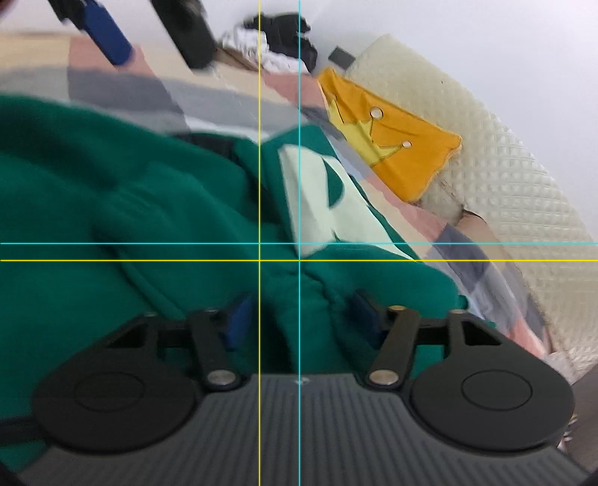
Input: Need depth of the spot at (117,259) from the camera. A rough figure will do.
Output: Estimated at 14 centimeters.
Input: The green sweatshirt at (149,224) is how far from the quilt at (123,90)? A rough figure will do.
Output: Around 31 centimeters.
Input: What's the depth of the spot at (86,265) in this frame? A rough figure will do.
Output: 12 centimeters, roughly.
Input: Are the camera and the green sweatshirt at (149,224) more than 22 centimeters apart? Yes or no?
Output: no
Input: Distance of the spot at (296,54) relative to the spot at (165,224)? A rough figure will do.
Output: 127 centimeters or so.
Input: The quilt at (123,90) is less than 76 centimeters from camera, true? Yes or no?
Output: yes
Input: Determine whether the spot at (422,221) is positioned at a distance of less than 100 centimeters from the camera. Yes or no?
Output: yes
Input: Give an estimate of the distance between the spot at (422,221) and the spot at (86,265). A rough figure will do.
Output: About 74 centimeters, straight-line.
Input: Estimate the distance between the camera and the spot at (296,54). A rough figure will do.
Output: The camera is 112 centimeters from the spot at (296,54).
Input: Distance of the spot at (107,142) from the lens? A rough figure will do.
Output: The camera is 18 centimeters from the spot at (107,142).
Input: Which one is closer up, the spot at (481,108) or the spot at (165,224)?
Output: The spot at (165,224), it seems.
